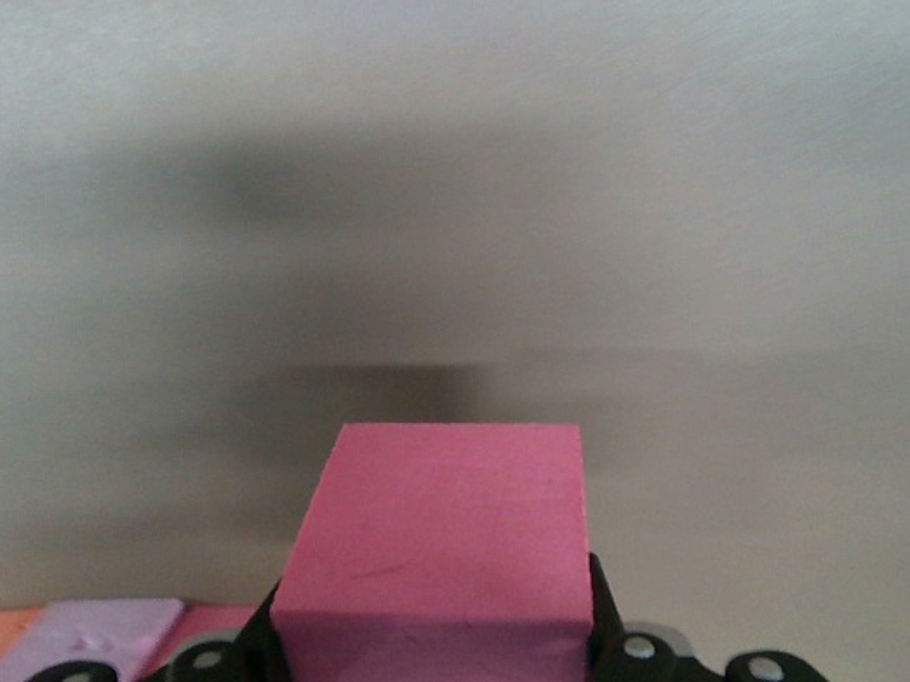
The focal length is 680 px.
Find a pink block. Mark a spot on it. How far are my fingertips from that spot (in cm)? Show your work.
Where the fingertips would meet: at (445, 580), depth: about 16.4 cm
Pink block: at (434, 611), depth: about 11.4 cm
Forward = object depth - fingertip depth = 11.4 - 16.4 = -5.0 cm
Right of the fingertips: about 0.1 cm
Down from the fingertips: about -1.3 cm
Total distance = sqrt(forward^2 + right^2 + down^2) = sqrt((-5.0)^2 + 0.1^2 + (-1.3)^2) = 5.2 cm
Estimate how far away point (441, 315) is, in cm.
23.2
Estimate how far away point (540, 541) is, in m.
0.128
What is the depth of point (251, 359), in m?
0.245
